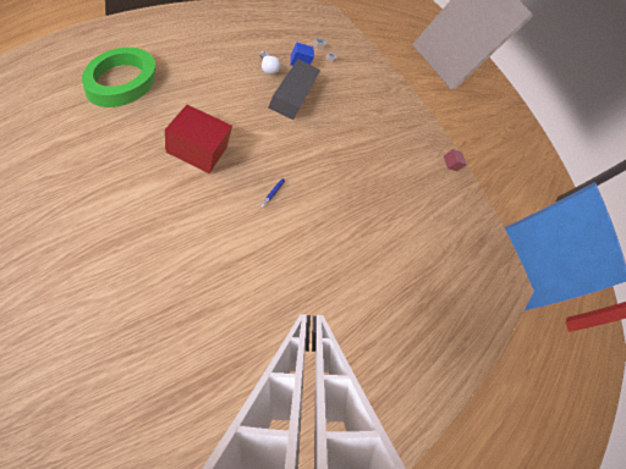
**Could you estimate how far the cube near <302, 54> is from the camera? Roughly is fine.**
44 cm.

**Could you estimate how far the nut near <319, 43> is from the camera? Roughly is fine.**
50 cm.

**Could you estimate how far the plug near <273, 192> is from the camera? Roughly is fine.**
35 cm.

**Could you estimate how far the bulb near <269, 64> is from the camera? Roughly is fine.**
40 cm.

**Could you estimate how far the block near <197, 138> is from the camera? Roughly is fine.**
29 cm.

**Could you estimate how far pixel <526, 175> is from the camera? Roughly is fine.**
216 cm.

